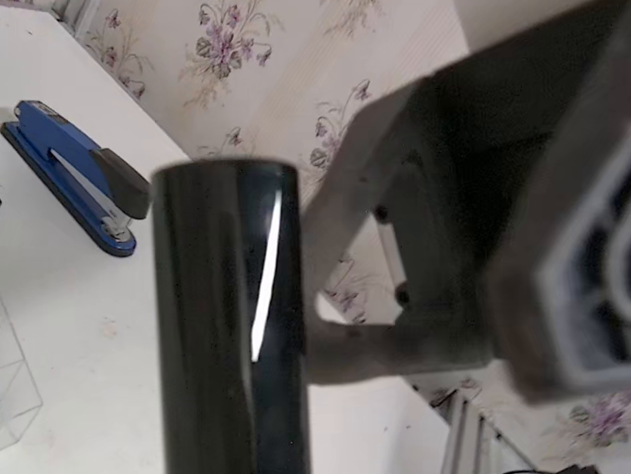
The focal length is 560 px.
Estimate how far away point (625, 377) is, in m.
0.06
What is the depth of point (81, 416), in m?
0.37
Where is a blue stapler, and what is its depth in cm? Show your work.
Pixel: (87, 175)
Opposite edges: (17, 106), (129, 219)
Size in pixels = √((129 - 17)² + (219 - 106)²) = 159 px
Actual size ≈ 13.7 cm
Depth = focal length · actual size / size in pixels = 560 · 13.7 / 159 = 48.3 cm
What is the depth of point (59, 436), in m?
0.35
